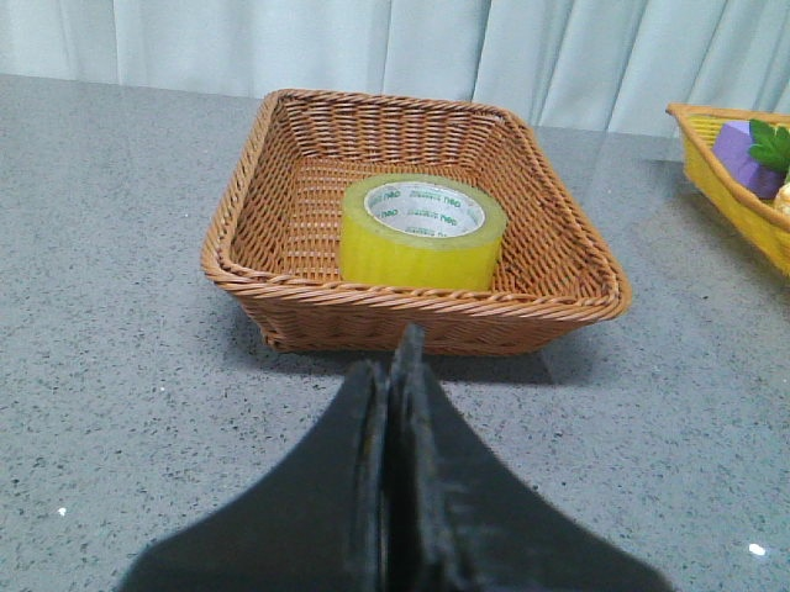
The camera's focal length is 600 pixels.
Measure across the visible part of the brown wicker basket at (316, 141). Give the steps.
Actual size ~ 24.4 cm
Edge pixels: (212, 218), (591, 227)
Apparent size = sqrt((591 - 212)**2 + (227 - 218)**2) = 379 px
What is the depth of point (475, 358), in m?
0.380
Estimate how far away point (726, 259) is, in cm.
52.7
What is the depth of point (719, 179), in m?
0.544
